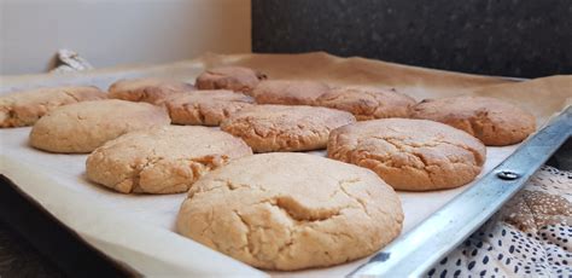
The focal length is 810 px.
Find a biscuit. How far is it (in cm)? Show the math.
Location: (292, 210)
Endpoints: (181, 210), (401, 213)
Size in pixels = √((401 - 181)² + (213 - 210)²) = 220 px
Real size ≈ 8.3 cm
Distance from the camera = focal length · real size / size in pixels = 810 · 8.3 / 220 = 30.6 cm
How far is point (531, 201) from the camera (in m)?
0.380
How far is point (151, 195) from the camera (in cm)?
36.9
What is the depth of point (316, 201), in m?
0.309
